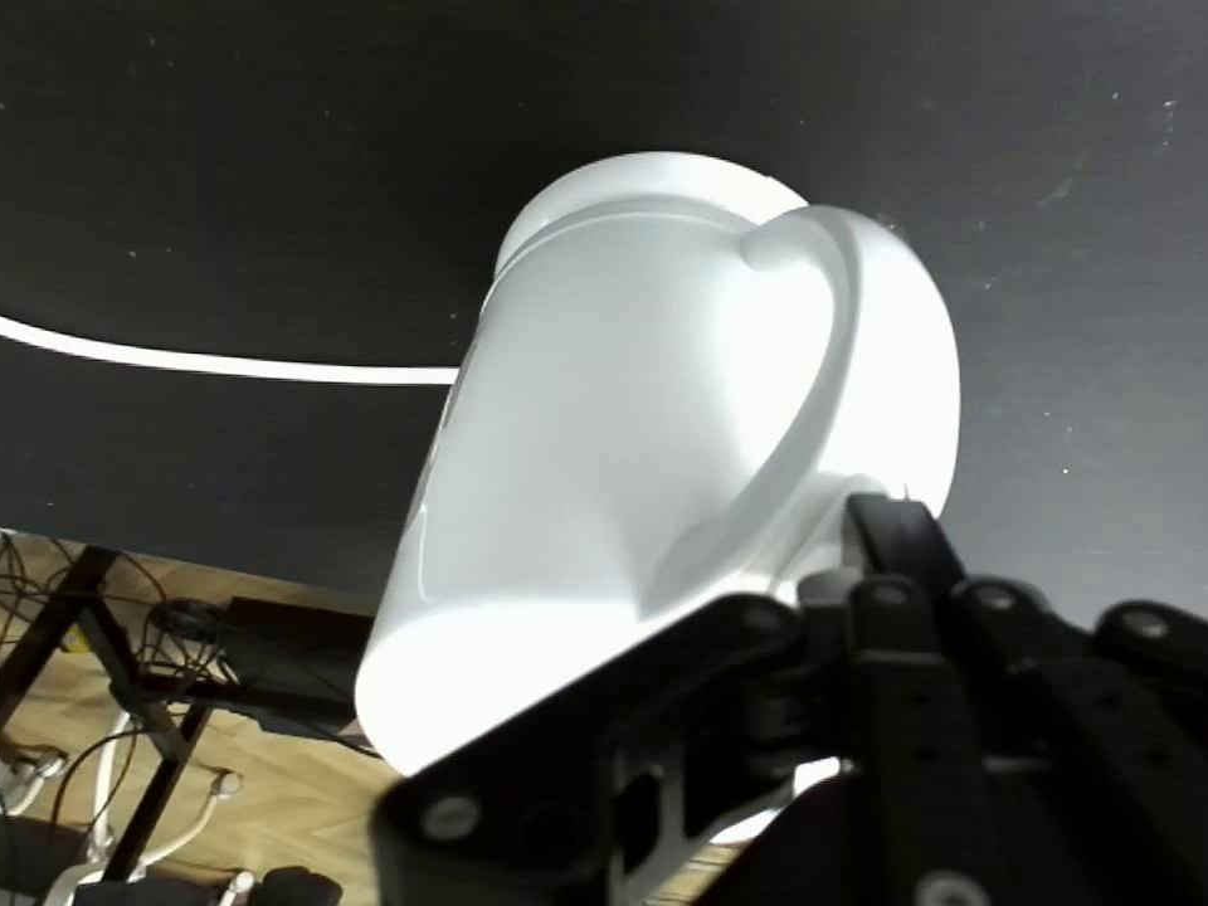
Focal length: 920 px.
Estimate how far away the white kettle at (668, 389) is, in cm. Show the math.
Real size: about 13.5 cm
Edges: (411, 510), (925, 269)
Size in pixels = sqrt((925 - 411)^2 + (510 - 269)^2) = 568 px
Depth = focal length * real size / size in pixels = 920 * 13.5 / 568 = 21.9 cm
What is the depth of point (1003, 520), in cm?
42.5
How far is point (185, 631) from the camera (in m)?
2.00
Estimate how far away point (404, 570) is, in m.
0.21
